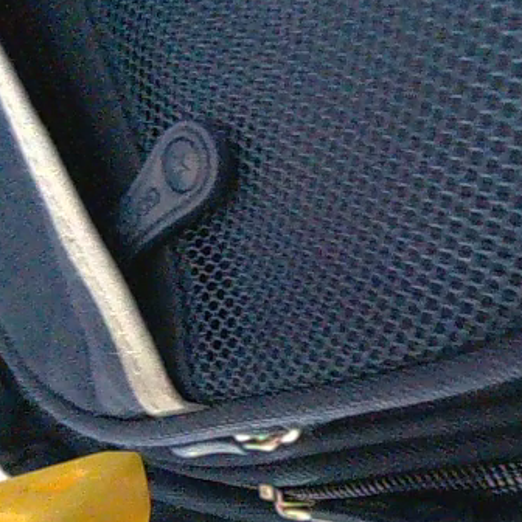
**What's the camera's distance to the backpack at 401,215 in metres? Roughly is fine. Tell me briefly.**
0.08 m, roughly.

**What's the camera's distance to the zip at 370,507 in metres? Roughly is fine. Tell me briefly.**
0.10 m, roughly.

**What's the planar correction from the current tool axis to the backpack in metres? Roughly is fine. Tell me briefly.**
0.00 m right and 0.04 m up, then it's aligned.

